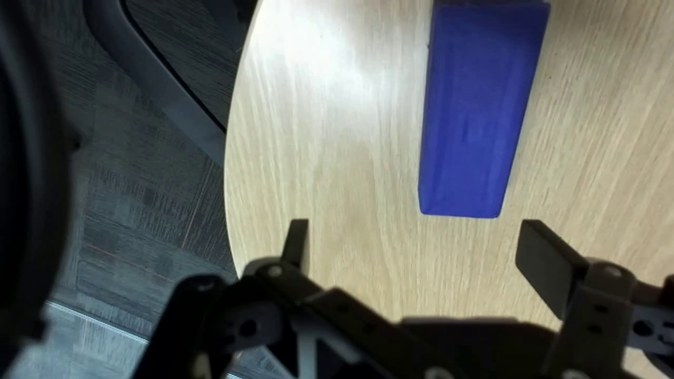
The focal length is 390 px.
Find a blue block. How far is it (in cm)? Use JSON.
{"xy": [478, 121], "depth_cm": 21.4}
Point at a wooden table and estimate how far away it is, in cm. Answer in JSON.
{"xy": [327, 179], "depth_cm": 28.1}
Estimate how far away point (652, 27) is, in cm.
20.0
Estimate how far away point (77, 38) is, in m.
1.038
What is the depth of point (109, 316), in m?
1.827
